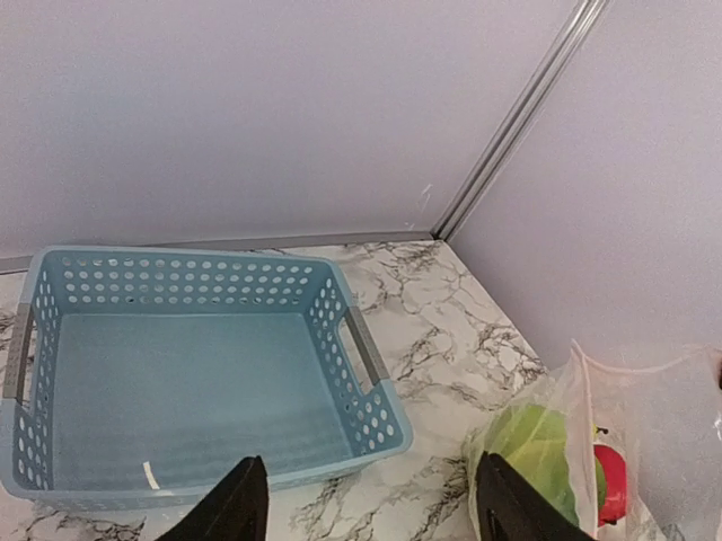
Prompt: How far apart, point to point, are the spot at column 260, row 497 and the spot at column 79, row 143?
A: 8 inches
B: 15 inches
Response: B

Prompt: Could you check if the spot at column 79, row 143 is closer to the camera than 7 inches?
A: No
B: Yes
Response: A

Prompt: The spot at column 369, row 363 or the spot at column 253, row 173, which one's closer?
A: the spot at column 369, row 363
B: the spot at column 253, row 173
Response: A

Prompt: i need the depth for the spot at column 386, row 289
A: 46 inches
B: 21 inches
Response: B

